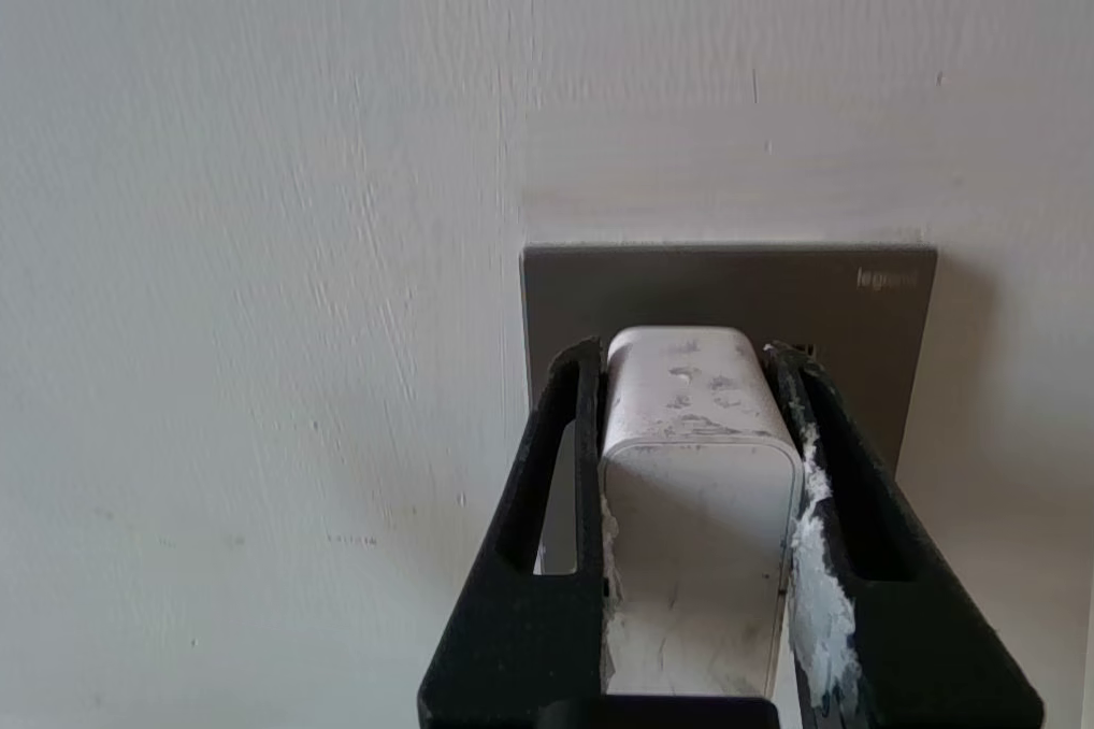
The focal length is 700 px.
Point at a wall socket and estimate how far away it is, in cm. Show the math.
Location: (860, 311)
Opposite edges: (522, 285), (918, 358)
Size in the image = √((918 − 522)² + (358 − 285)²) = 403 px
Actual size ≈ 8.7 cm
Depth = focal length × actual size / size in the image = 700 × 8.7 / 403 = 15.1 cm
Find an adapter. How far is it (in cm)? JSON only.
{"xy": [701, 452], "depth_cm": 9.0}
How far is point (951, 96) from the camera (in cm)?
13.6
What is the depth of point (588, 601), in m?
0.075
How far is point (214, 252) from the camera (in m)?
0.148
